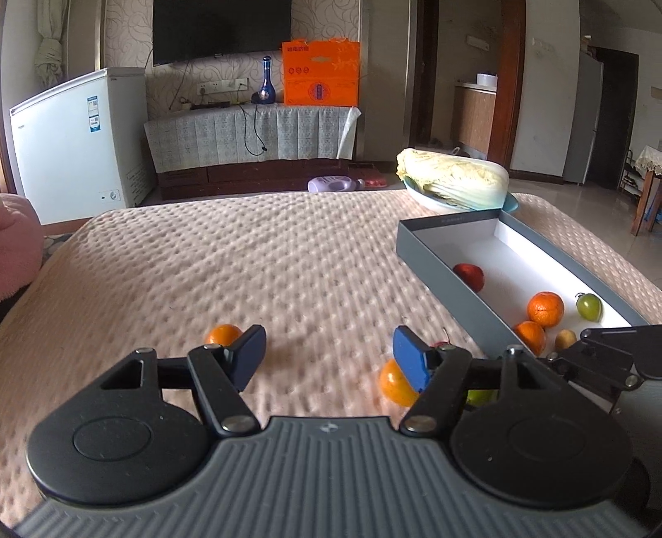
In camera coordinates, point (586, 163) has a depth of 248.3 cm.
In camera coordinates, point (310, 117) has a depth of 157.1 cm.
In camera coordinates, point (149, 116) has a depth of 174.5 cm.
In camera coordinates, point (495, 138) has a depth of 239.2 cm.
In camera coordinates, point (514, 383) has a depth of 6.8 cm.
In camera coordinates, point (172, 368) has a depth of 9.0 cm.
